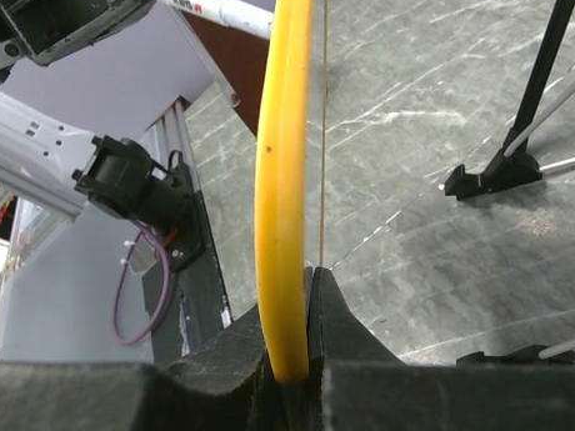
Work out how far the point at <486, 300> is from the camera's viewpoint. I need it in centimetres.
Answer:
Roughly 35.2 cm.
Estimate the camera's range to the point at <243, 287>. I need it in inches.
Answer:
Roughly 21.5 in.
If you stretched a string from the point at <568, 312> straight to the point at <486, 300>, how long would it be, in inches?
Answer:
Roughly 2.2 in.
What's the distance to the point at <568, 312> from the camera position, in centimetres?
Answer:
Roughly 31.0 cm.
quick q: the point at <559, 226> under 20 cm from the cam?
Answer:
No.
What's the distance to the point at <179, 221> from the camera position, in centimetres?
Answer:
Roughly 67.3 cm.
